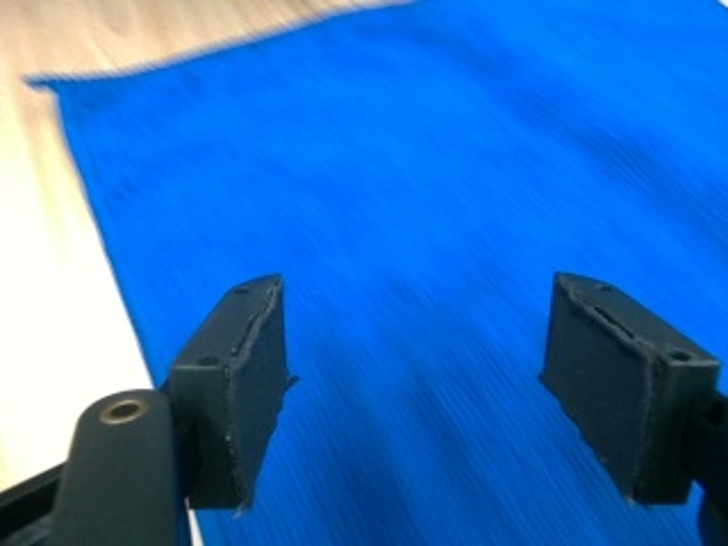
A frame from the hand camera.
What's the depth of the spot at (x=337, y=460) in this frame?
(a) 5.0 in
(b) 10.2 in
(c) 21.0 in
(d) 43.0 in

(a)

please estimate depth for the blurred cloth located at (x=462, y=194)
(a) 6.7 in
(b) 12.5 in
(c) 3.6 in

(a)

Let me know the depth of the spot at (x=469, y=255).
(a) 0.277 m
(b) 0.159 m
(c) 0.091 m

(b)

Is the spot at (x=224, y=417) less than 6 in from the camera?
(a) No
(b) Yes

(b)

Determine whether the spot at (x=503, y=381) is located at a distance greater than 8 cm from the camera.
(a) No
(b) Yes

(b)

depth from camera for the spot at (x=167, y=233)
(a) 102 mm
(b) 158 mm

(b)

